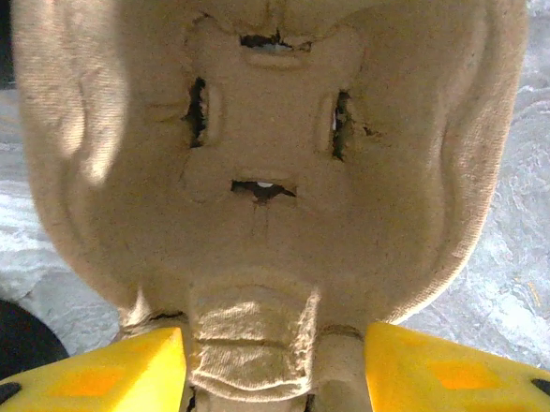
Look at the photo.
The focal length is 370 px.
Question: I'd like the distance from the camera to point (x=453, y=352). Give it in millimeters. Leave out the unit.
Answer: 74

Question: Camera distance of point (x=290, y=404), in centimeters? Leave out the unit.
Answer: 11.0

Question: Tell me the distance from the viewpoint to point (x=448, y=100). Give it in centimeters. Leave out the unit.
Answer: 8.4

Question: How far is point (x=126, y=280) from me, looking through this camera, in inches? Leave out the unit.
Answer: 3.5

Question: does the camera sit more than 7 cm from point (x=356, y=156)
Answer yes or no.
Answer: yes

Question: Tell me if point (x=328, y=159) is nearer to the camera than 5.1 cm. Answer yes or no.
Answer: no

